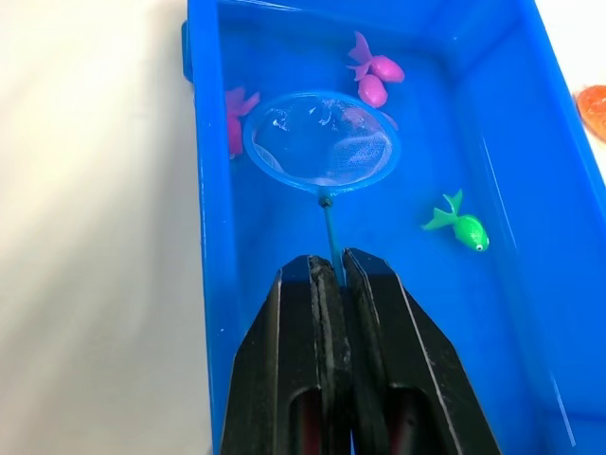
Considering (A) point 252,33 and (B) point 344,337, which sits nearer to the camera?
(B) point 344,337

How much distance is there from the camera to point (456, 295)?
0.697ft

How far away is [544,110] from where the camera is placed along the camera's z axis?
20.7 cm

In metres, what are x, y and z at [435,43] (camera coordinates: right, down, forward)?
(0.094, -0.129, 0.260)

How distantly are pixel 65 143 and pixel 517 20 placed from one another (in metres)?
0.258

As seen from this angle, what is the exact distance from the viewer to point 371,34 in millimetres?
244

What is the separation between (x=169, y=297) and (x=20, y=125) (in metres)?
0.111

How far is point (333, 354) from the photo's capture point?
0.062m

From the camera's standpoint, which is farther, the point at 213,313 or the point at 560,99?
the point at 560,99

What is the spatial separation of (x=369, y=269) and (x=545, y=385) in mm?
196

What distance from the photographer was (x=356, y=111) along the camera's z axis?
19.1cm

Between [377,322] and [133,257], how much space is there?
0.465 feet

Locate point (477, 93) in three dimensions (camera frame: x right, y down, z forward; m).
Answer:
(0.117, -0.089, 0.247)

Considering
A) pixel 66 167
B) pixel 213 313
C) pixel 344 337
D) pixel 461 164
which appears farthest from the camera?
pixel 461 164

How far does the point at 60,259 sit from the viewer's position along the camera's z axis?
0.163 m

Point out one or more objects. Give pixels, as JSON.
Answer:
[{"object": "light blue round-hooped net", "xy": [322, 140]}]

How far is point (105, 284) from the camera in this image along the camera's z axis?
0.540 feet

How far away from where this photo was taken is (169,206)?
0.185m
